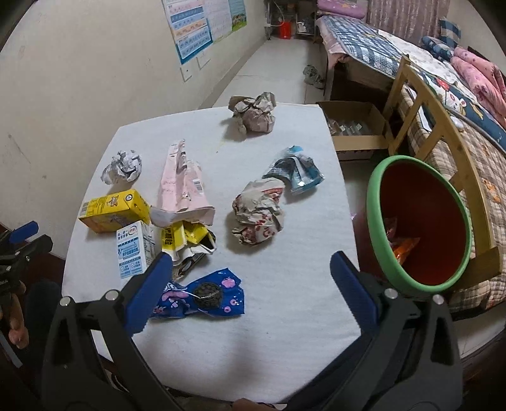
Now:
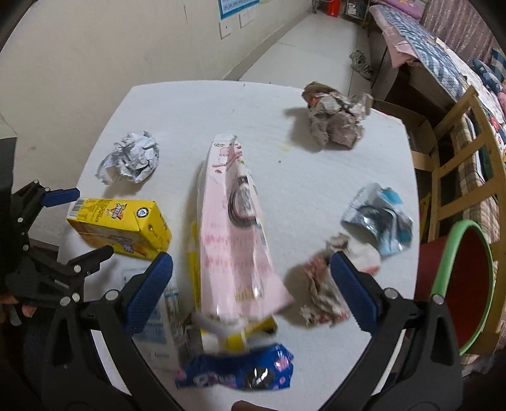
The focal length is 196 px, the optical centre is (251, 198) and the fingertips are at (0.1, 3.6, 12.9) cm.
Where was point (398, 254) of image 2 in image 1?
[316, 191]
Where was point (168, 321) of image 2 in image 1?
[144, 253]
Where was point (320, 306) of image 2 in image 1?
[241, 221]
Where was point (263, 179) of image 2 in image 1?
[205, 164]
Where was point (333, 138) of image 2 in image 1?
[251, 129]
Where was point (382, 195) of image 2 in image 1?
[289, 151]
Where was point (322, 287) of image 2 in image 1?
[239, 207]
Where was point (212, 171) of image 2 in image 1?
[169, 157]
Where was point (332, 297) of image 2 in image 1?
[246, 211]
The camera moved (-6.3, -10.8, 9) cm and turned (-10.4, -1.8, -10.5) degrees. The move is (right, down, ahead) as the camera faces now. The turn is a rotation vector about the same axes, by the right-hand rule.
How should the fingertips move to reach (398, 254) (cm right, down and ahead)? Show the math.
In image 1: (316, 191)
Lens distortion: too large to triangulate
Depth by eye: about 18.2 cm
Right of the camera: about 17.9 cm
Down from the camera: about 6.9 cm
From the fingertips = (right, down, depth) - fingertips = (17.9, 6.9, 18.2) - (0.1, 3.6, 12.9) = (17.8, 3.3, 5.3) cm
Would closing now pinch that exact spot? no
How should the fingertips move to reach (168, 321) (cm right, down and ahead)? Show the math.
In image 1: (144, 253)
Lens distortion: too large to triangulate
Depth by eye: about 14.0 cm
Right of the camera: about -7.6 cm
Down from the camera: about 11.1 cm
From the fingertips = (right, down, depth) - fingertips = (-7.6, 11.1, 14.0) - (0.1, 3.6, 12.9) = (-7.7, 7.5, 1.1) cm
Would closing now pinch that exact spot? no
